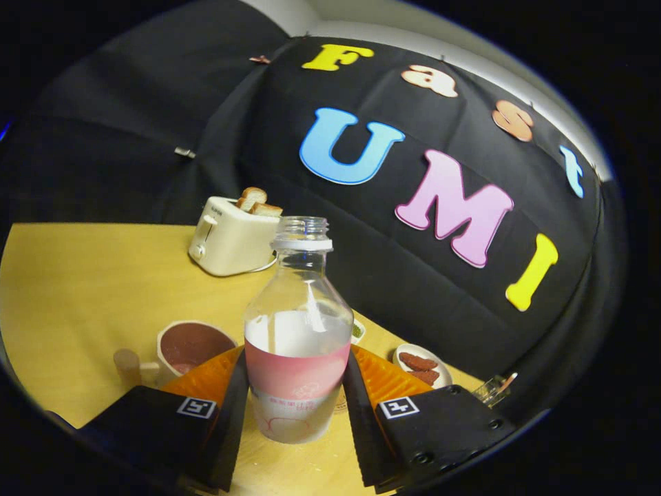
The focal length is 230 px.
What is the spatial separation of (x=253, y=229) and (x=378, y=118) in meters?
0.609

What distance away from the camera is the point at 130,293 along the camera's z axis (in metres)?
0.241

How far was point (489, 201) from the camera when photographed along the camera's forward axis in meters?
0.574

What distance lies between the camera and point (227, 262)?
0.432 metres

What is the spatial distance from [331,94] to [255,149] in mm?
398

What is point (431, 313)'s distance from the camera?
0.640 metres

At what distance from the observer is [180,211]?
0.838 meters

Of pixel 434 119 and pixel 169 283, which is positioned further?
pixel 434 119

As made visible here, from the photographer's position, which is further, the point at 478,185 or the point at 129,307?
the point at 478,185

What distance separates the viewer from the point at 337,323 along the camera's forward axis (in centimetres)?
10.2

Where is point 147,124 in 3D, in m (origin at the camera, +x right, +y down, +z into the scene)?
(-0.655, -0.556, 0.503)

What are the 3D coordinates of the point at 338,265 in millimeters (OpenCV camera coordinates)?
(26, 63, 706)

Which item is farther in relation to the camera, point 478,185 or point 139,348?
point 478,185

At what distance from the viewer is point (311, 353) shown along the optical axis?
9.3cm

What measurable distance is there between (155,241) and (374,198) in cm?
62.8

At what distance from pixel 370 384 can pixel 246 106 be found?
1141 millimetres

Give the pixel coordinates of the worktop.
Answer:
[89,289]

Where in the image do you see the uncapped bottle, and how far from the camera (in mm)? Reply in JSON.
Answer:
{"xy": [299, 344], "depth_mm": 93}

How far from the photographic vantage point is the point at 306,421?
9.5 centimetres
